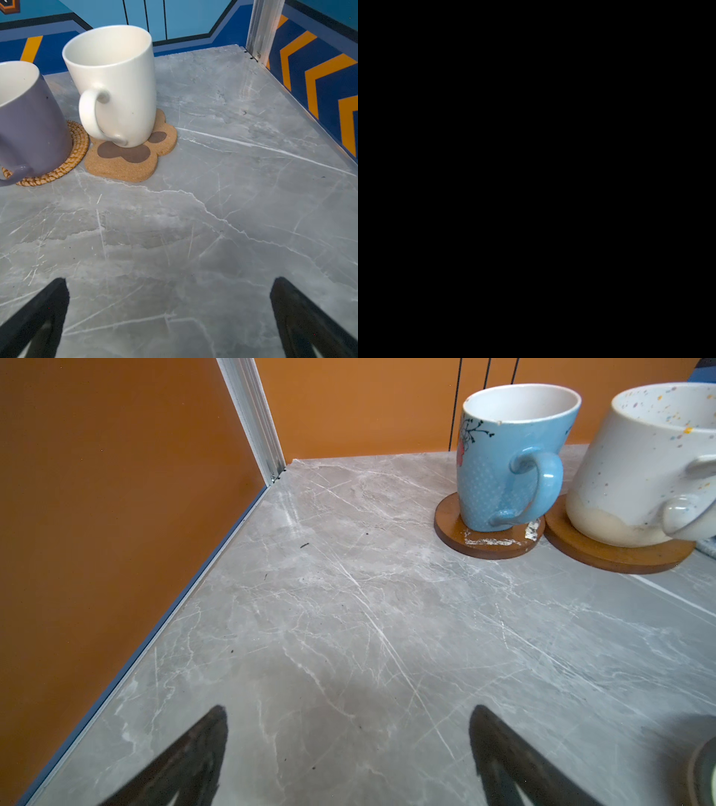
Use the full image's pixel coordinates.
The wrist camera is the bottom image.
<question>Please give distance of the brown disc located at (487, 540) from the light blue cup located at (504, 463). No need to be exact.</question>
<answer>8 centimeters</answer>
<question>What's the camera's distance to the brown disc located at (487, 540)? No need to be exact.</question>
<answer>25 centimeters</answer>
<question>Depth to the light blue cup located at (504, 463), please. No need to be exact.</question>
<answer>20 centimeters</answer>
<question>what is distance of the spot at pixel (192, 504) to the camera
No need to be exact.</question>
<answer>33 centimeters</answer>
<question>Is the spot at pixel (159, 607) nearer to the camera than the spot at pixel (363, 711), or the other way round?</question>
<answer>the spot at pixel (363, 711)</answer>
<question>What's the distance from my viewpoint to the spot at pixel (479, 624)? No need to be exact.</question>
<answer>21 centimeters</answer>
